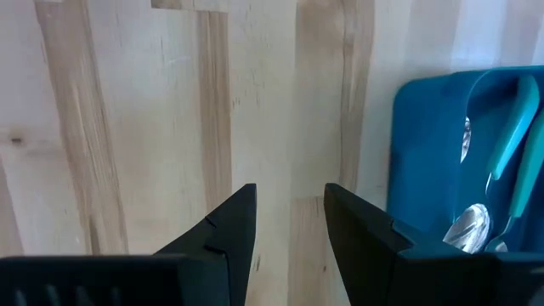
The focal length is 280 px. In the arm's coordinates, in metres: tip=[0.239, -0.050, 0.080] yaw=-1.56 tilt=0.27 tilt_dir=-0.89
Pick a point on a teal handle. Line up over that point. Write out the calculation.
Teal handle: pixel (528, 98)
Where the gripper would land: (259, 153)
Error right in the image ≈ 0.214 m
Error up in the image ≈ 0.040 m
Image right, in the arm's axes = (cos(yaw), sin(yaw)) = (cos(-1.56), sin(-1.56)) = (0.011, -1.000)
Image up, in the arm's axes = (-sin(yaw), cos(yaw)) = (1.000, 0.011)
Move = error right × image right + error up × image up = 0.214 × (0.011, -1.000) + 0.040 × (1.000, 0.011) = (0.042, -0.214) m
New position = tip + move = (0.239, -0.050) + (0.042, -0.214) = (0.281, -0.264) m
Distance to move = √(0.042² + (-0.214)²) = 0.218 m
Already lined up (within 0.02 m)? 0.218 ≥ 0.02, so no
